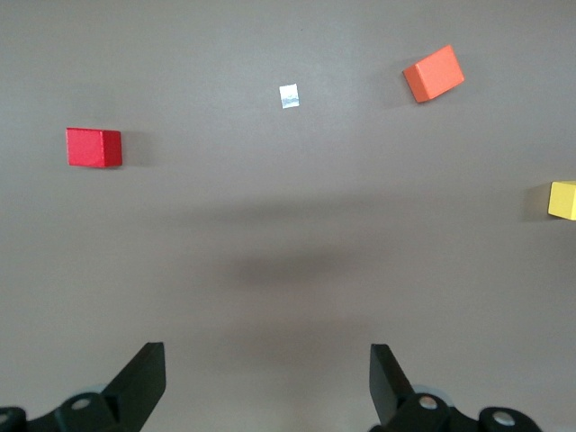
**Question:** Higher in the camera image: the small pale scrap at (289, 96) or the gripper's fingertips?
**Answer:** the small pale scrap at (289, 96)

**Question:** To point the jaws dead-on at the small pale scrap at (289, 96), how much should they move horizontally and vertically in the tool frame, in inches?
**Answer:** 0.3 in to the right / 8.1 in up

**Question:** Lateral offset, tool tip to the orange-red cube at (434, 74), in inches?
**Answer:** 7.6 in to the right

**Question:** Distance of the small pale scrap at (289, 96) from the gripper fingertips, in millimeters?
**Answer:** 400 mm

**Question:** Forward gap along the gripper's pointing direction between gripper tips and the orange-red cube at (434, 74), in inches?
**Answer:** 11.7 in

